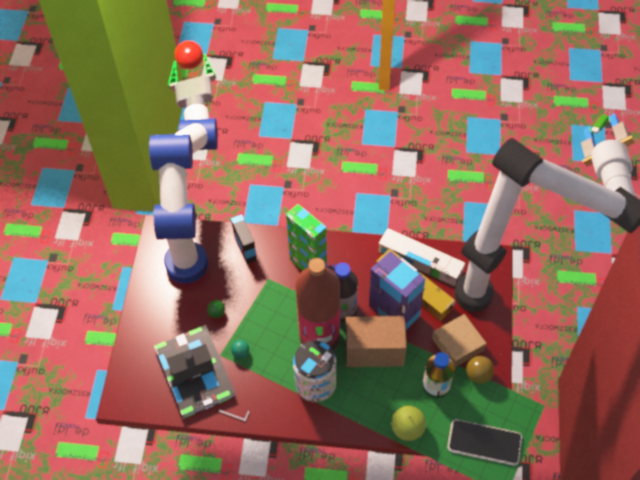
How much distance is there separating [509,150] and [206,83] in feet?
2.828

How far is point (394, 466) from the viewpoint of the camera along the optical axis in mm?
2714

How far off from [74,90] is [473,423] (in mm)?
1435

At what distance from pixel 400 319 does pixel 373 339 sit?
0.241 feet

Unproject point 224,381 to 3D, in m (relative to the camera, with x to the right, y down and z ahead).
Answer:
(-0.200, 0.297, 2.046)

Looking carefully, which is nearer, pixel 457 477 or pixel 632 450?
pixel 632 450

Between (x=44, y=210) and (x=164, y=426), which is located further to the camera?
(x=44, y=210)

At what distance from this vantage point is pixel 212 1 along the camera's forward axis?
3.673 metres

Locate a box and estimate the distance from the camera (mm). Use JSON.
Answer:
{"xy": [459, 340], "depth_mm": 2069}

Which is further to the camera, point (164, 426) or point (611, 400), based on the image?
point (611, 400)

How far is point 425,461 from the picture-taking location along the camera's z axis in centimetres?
272.0

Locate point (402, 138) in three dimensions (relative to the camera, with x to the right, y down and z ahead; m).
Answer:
(0.280, -0.345, 3.317)

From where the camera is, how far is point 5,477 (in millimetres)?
2718

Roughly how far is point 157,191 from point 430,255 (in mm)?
1241

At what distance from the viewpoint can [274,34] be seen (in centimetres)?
357.9

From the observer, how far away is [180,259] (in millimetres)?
2143

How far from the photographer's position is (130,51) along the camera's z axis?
8.843 ft

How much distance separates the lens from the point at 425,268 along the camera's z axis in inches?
85.99
